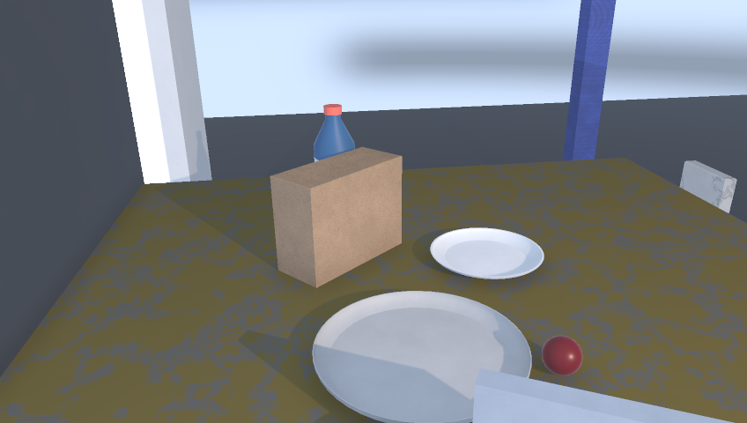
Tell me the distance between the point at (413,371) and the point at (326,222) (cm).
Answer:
25
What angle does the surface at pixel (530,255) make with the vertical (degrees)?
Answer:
68
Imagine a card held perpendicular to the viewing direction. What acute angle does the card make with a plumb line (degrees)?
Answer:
22
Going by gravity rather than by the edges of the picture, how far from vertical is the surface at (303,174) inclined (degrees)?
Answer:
90
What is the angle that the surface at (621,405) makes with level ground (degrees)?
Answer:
0
